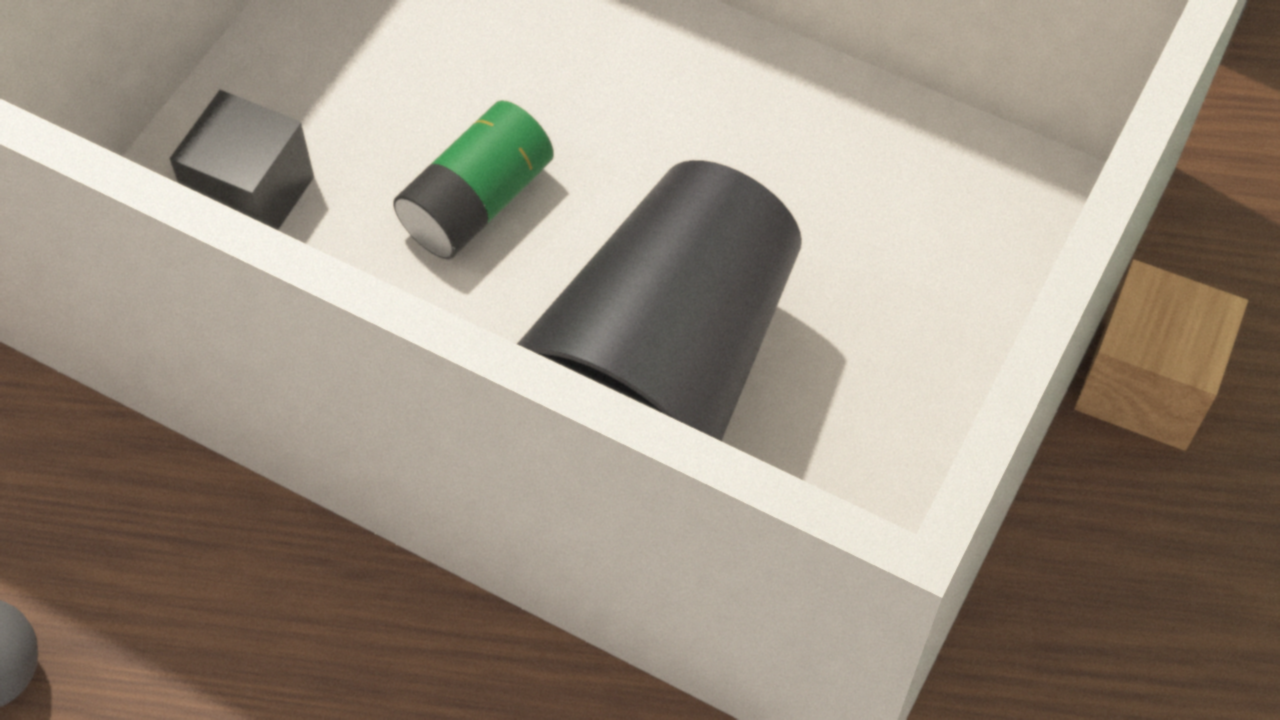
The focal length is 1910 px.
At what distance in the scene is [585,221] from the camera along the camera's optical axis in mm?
777

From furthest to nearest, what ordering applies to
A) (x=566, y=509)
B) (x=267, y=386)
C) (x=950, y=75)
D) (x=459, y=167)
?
1. (x=950, y=75)
2. (x=459, y=167)
3. (x=267, y=386)
4. (x=566, y=509)

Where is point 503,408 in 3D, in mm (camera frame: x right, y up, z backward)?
(-40, -14, -561)

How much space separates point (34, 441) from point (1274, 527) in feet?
1.540

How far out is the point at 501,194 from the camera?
75.8cm

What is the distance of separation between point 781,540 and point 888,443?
0.649 feet

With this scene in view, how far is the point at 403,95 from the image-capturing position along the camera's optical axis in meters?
0.809

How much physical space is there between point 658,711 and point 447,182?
0.221 meters

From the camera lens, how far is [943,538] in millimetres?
525

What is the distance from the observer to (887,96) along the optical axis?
81.0cm

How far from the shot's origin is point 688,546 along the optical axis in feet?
1.885

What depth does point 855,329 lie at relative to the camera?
753mm

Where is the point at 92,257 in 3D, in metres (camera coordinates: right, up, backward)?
(-0.180, 0.034, -0.629)

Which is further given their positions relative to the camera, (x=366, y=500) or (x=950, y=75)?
(x=950, y=75)

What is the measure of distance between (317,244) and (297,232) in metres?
0.010

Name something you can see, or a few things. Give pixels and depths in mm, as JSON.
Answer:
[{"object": "block", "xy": [245, 159], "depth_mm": 746}, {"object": "cube", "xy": [1161, 355], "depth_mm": 700}]

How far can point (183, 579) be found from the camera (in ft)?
2.302

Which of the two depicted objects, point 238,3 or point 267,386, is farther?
point 238,3
